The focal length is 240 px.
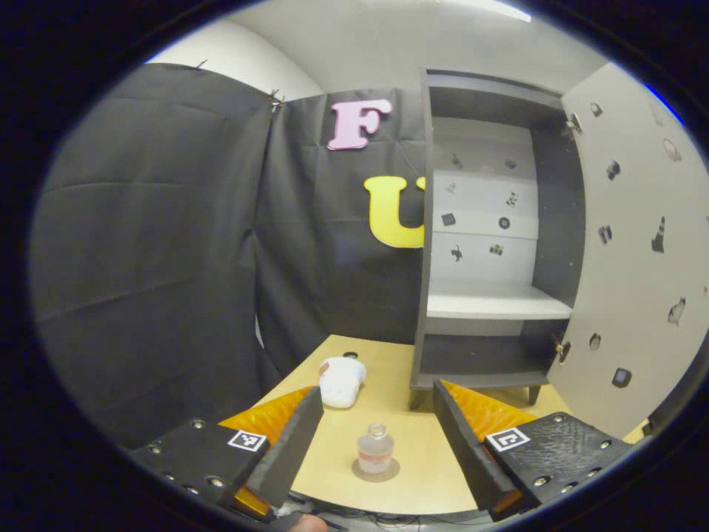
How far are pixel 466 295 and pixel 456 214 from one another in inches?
12.00

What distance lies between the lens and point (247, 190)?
3.260 feet

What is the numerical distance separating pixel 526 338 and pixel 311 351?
942mm

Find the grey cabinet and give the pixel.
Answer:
(493, 236)

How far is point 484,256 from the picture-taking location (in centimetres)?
67.1

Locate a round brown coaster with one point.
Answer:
(378,478)

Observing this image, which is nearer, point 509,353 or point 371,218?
point 509,353

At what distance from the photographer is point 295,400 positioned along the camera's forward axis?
122 millimetres

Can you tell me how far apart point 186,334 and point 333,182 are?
95.2 cm

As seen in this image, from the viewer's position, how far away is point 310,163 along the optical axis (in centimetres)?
99.7

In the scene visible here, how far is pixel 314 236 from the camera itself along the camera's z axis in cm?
101.6

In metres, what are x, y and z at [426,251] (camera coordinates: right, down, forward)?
(0.136, -0.031, 0.431)

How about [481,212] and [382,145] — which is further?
[382,145]

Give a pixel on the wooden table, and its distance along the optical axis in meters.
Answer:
(416, 436), 0.428 meters

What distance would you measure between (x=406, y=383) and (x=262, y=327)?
2.588ft

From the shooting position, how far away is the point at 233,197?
36.56 inches

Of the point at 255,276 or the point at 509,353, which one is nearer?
the point at 509,353

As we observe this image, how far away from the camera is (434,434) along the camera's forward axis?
0.422m

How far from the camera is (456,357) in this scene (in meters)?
0.576

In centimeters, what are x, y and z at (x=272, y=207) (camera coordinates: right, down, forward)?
(-39.0, -31.2, 103.8)
